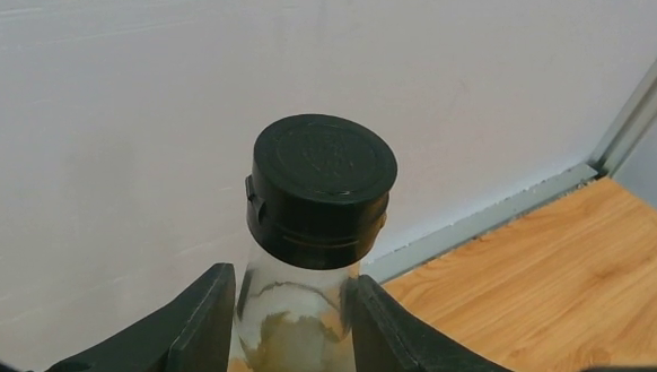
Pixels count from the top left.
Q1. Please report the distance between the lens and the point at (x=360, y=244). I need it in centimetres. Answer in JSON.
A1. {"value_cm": 11.1}

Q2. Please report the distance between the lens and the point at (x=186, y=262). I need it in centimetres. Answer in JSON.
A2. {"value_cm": 28.9}

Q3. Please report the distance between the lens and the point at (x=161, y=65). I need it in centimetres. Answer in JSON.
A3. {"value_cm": 20.4}

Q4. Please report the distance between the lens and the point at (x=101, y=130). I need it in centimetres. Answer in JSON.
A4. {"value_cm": 20.3}

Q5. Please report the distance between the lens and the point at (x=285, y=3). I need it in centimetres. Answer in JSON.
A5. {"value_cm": 22.4}

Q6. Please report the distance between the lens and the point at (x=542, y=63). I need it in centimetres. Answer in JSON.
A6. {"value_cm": 40.9}

